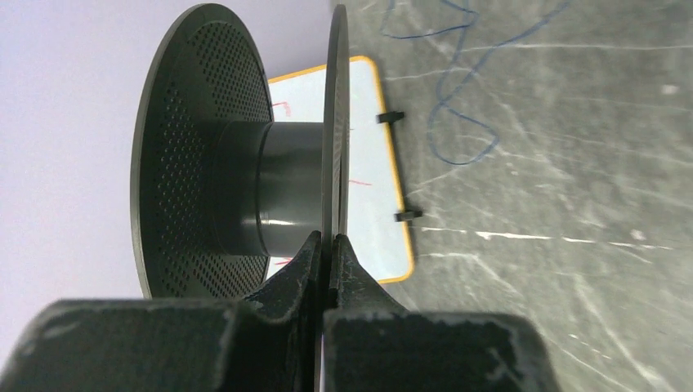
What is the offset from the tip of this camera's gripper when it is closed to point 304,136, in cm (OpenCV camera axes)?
(-1.5, -4.8, 2.9)

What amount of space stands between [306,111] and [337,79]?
43.1cm

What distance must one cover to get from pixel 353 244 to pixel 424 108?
23.3 cm

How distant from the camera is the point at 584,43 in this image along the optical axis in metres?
0.29

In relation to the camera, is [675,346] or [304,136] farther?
[675,346]

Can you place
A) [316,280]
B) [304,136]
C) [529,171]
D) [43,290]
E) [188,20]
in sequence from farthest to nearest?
1. [43,290]
2. [529,171]
3. [304,136]
4. [188,20]
5. [316,280]

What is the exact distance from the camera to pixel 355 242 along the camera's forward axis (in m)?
0.56

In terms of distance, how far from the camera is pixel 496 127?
1.257ft

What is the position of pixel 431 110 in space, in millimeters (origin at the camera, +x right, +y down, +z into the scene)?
(115, -117, 471)

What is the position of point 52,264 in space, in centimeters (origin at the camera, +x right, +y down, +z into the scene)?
(-42.9, 9.7, 51.0)

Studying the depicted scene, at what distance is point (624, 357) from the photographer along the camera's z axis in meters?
0.31

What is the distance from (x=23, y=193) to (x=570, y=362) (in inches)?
28.58

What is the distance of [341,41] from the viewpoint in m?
0.14

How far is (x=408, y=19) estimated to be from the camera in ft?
1.55

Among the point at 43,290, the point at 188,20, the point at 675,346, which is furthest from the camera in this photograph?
the point at 43,290

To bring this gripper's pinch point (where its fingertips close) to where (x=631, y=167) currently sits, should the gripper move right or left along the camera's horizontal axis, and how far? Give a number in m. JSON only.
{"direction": "right", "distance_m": 0.231}

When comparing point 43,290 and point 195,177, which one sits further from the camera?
point 43,290

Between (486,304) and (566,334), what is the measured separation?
105mm

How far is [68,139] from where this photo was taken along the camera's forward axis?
513 mm

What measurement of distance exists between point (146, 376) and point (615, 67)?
35.0cm

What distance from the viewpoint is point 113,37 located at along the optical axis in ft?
1.75

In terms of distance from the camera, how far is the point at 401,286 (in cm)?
63.9

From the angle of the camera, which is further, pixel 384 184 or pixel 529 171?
pixel 384 184

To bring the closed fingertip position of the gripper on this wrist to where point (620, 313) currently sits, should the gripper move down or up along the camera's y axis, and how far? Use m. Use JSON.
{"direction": "down", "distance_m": 0.083}

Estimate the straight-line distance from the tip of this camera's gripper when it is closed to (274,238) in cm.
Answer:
3.9

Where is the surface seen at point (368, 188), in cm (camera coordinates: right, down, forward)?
(3.6, -1.5, 54.9)

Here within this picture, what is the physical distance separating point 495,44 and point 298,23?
1.344 ft
